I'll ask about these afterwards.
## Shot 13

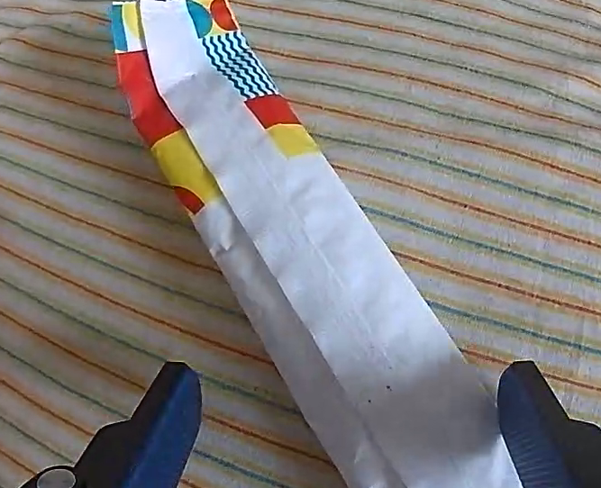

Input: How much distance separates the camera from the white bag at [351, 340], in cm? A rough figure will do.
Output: 12 centimeters
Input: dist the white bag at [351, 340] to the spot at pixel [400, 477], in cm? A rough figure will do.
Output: 3 centimeters
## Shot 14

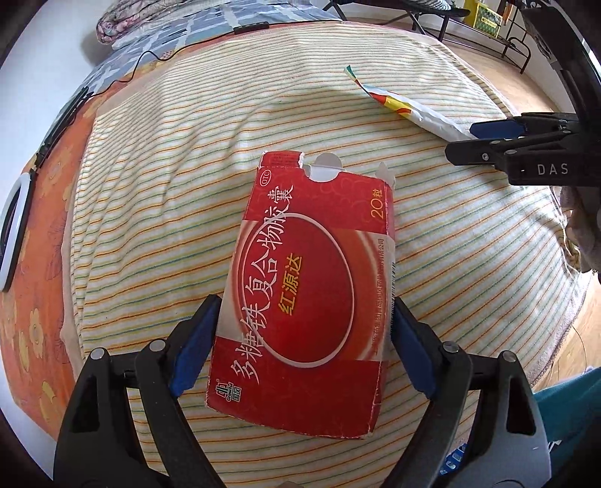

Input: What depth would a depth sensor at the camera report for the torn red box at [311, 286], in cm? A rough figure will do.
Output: 10 centimeters
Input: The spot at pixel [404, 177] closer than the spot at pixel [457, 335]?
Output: no
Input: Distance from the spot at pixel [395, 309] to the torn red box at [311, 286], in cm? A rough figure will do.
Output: 4 centimeters
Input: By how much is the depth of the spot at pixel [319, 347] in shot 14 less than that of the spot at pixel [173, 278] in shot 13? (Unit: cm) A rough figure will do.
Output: 6 centimeters
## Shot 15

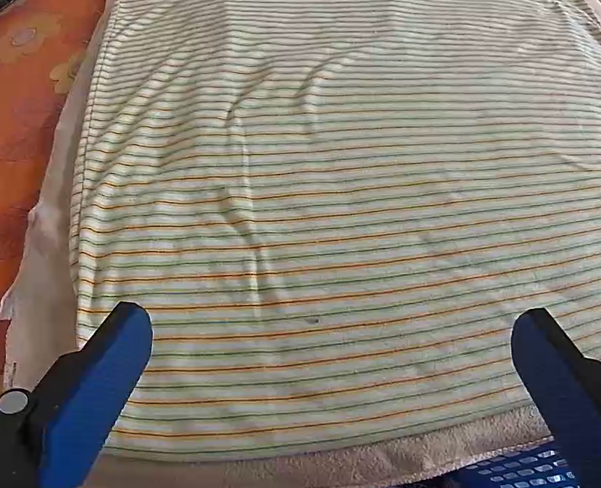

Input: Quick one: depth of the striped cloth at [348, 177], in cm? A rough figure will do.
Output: 29 centimeters
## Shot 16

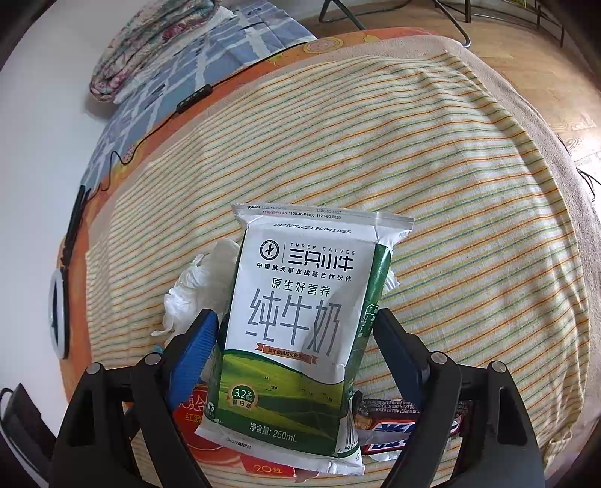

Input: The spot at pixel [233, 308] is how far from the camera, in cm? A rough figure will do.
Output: 10 centimeters
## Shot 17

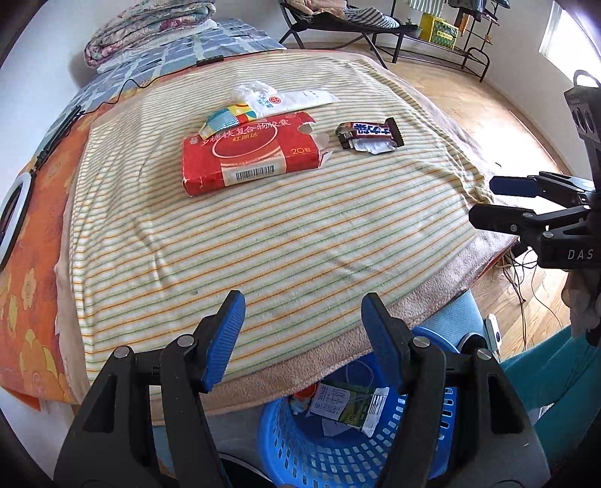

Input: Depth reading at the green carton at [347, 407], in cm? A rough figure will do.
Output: 31 centimeters
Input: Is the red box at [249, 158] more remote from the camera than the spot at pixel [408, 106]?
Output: no
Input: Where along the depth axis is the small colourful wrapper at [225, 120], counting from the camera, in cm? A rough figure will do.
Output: 22 centimeters
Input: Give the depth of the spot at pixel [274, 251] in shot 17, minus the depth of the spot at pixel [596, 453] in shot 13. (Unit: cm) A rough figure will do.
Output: 11 centimeters
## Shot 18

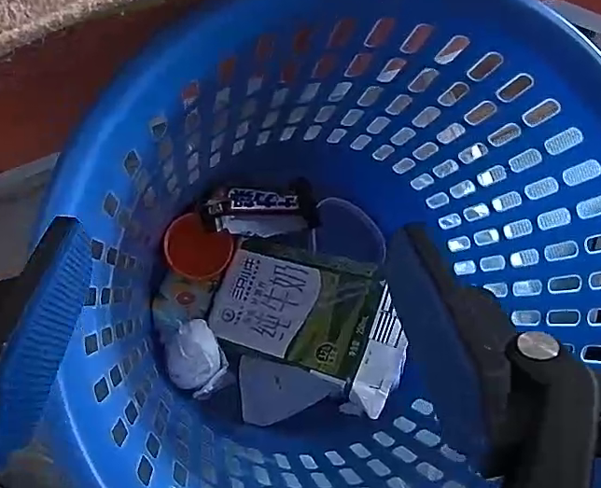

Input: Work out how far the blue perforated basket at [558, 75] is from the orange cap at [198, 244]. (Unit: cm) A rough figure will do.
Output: 25 centimeters
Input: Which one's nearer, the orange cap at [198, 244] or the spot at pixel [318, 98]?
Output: the spot at pixel [318, 98]
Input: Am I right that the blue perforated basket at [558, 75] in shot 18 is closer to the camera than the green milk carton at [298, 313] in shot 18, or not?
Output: yes
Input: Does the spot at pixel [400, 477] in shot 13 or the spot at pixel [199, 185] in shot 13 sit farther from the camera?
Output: the spot at pixel [199, 185] in shot 13
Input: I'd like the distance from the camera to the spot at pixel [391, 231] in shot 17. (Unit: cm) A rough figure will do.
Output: 20 centimeters
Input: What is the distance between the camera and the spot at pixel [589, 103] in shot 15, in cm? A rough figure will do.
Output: 35 centimeters
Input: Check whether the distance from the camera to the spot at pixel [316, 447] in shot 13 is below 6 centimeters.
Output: no
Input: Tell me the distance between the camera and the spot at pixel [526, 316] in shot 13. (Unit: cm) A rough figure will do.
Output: 13 centimeters
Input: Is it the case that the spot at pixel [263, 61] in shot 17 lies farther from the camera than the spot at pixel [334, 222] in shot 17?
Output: yes
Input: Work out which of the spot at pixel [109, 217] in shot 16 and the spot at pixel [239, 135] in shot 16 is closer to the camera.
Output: the spot at pixel [239, 135] in shot 16
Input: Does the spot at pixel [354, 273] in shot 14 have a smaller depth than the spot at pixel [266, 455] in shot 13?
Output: yes
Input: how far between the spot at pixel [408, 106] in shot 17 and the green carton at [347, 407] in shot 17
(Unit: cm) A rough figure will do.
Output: 53 centimeters
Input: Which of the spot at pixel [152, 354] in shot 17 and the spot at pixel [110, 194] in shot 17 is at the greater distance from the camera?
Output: the spot at pixel [110, 194] in shot 17
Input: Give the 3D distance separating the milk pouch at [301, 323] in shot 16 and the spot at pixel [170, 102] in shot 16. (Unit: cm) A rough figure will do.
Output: 55 centimeters
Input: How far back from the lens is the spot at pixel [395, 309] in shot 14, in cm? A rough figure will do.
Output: 10 centimeters
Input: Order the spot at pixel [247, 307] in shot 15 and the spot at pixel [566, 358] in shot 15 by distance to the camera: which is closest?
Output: the spot at pixel [566, 358] in shot 15
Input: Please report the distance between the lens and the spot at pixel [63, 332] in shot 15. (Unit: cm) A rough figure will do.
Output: 23 centimeters
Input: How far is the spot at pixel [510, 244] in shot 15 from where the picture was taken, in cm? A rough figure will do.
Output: 27 centimeters
